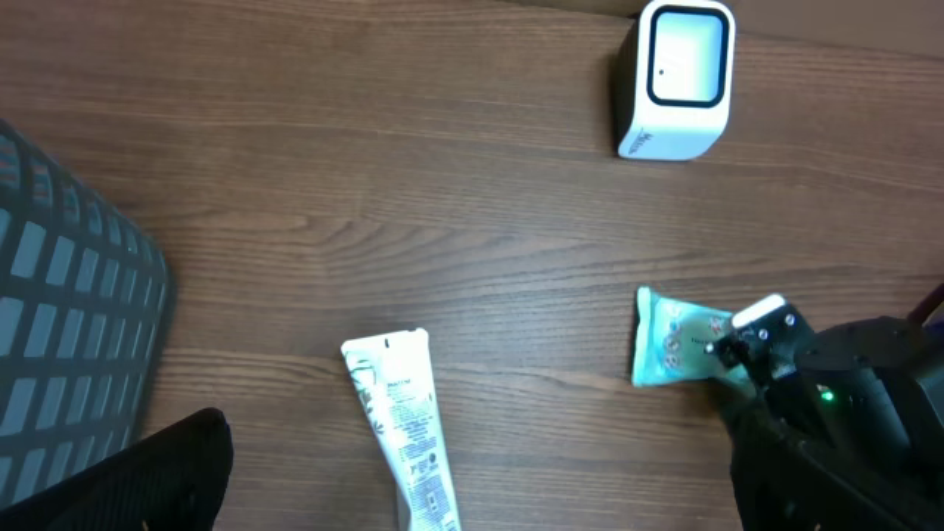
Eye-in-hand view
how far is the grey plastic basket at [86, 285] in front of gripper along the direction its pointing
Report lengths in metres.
0.163
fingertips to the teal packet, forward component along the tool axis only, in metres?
0.291
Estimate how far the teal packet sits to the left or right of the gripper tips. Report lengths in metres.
0.187 right
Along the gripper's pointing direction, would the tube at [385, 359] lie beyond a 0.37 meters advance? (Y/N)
N
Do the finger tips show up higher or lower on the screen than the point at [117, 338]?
lower
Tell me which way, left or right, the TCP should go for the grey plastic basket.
left
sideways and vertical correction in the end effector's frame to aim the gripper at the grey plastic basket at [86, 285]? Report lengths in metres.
0.218 left, 0.054 down
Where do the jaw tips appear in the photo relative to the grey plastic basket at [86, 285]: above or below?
below
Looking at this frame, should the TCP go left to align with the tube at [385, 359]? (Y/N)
Y
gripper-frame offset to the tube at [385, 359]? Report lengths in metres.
0.071 left, 0.162 down, 0.240 forward
